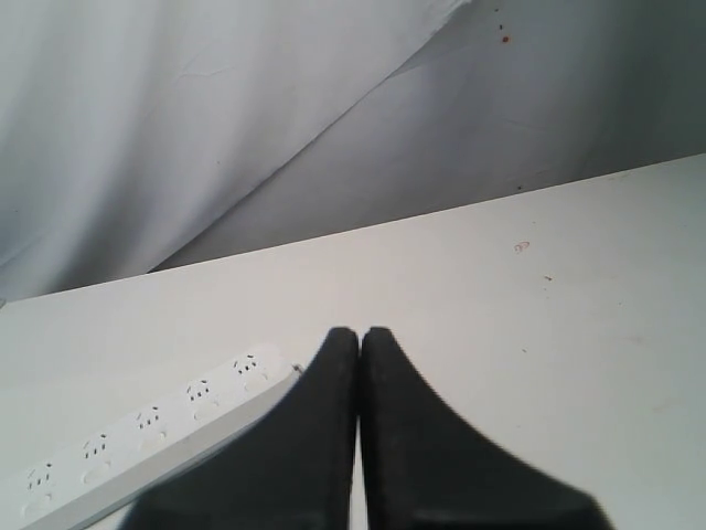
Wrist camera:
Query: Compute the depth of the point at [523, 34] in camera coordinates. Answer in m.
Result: Around 0.67 meters
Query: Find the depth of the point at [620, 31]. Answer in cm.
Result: Around 64 centimeters
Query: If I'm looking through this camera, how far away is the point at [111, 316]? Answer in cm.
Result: Around 72 centimeters
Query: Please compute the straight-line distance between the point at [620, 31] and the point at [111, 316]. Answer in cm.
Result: Around 72 centimeters
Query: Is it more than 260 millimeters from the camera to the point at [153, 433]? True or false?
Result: True
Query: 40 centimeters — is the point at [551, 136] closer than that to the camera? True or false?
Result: False
